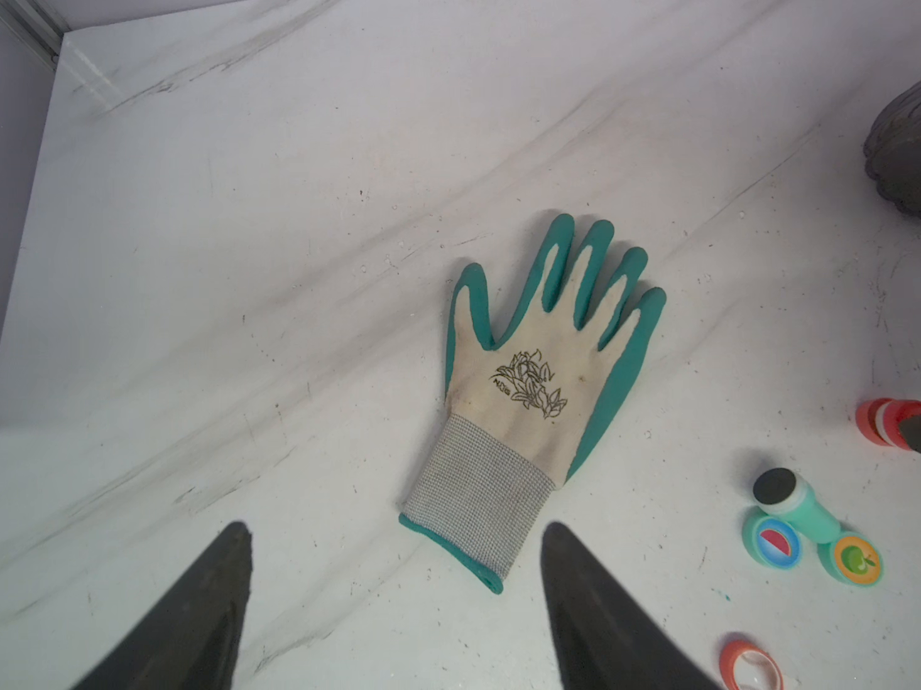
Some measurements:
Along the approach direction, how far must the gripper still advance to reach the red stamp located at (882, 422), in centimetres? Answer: ~12.8 cm
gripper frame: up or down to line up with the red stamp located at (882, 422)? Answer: down
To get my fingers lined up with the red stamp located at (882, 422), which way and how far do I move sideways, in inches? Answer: right: 11.0 in
